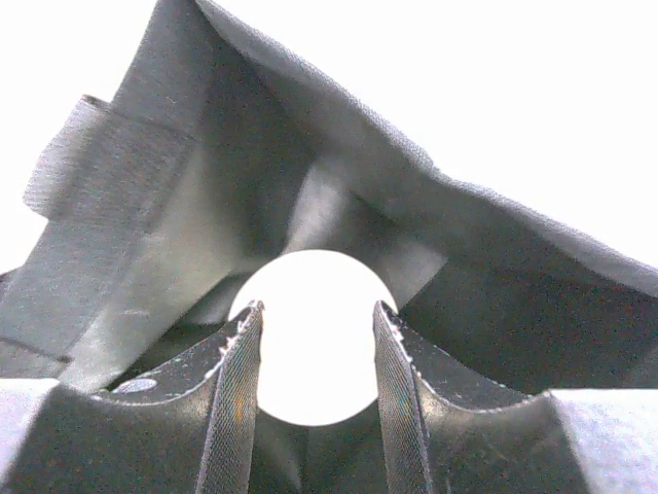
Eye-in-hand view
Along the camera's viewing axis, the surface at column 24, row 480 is 1.2 inches out.
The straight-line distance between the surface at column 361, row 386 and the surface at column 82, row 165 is 4.8 inches.
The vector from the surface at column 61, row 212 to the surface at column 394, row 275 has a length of 10.9 inches.
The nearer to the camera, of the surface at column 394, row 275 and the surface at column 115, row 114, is the surface at column 115, row 114.
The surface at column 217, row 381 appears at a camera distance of 3.1 inches.
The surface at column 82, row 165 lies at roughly 4.9 inches from the camera.
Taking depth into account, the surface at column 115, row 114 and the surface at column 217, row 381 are 3.6 inches apart.
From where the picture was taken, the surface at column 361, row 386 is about 6.0 inches away.
